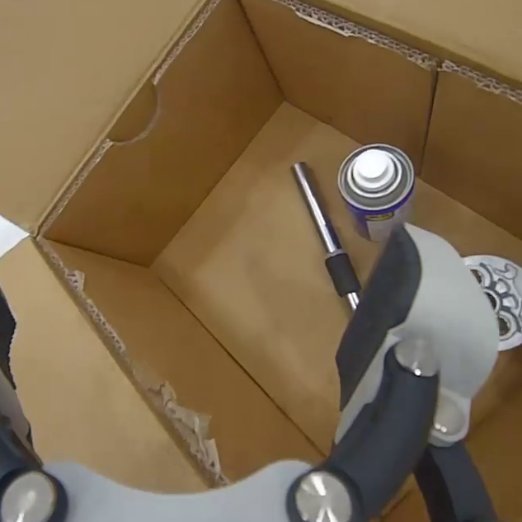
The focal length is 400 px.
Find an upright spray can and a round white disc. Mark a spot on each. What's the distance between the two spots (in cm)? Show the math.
Upright spray can: pixel (376, 191), depth: about 24.0 cm
Round white disc: pixel (505, 292), depth: about 23.3 cm
Offset in the image plane: about 9.8 cm
Depth offset = 24.0 - 23.3 = 0.7 cm
Total distance = sqrt(offset in the image plane^2 + depth offset^2) = sqrt(9.8^2 + 0.7^2) = 9.8 cm
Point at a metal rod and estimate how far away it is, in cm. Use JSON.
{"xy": [329, 239], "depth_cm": 33.0}
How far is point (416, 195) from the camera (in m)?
0.324
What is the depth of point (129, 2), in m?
0.254
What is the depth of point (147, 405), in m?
0.213
